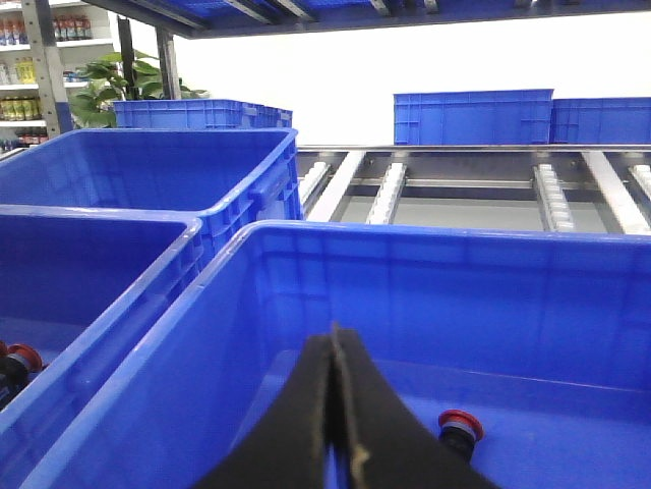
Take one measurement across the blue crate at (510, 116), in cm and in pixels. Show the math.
Real size: about 42.1 cm
Opposite edges: (395, 117), (550, 117)
Size in pixels = 550 - 395 = 155 px
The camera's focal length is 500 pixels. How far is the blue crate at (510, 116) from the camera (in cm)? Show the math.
Distance from the camera = focal length * real size / size in pixels = 500 * 42.1 / 155 = 135.8 cm
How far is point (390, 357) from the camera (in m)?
0.533
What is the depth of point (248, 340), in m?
0.490
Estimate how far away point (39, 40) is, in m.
1.442
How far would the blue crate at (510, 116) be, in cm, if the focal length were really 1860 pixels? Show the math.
Distance from the camera = focal length * real size / size in pixels = 1860 * 42.1 / 155 = 505.2 cm
